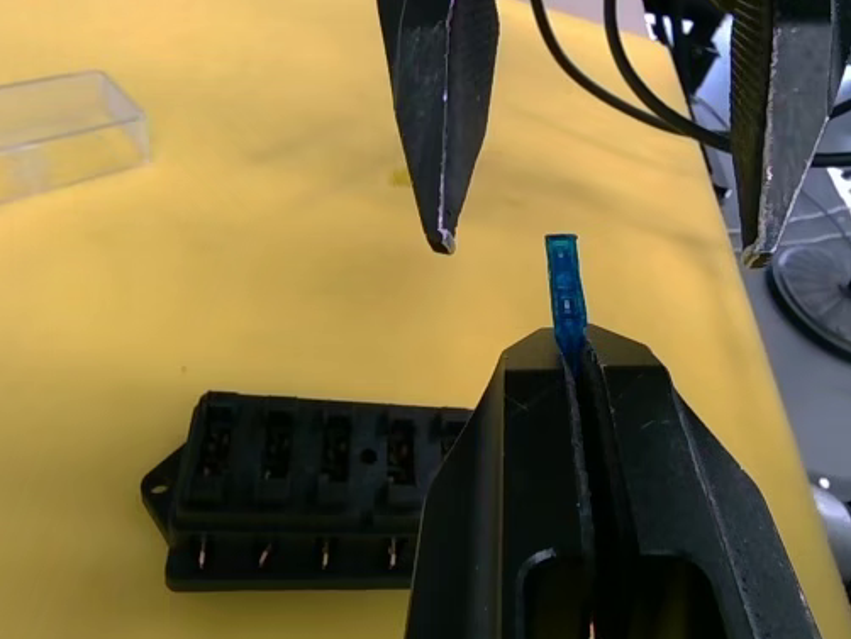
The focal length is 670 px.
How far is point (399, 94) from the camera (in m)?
0.10
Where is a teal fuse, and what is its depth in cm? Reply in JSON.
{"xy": [561, 294], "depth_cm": 9.5}
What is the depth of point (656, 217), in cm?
33.3
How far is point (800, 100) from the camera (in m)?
0.09
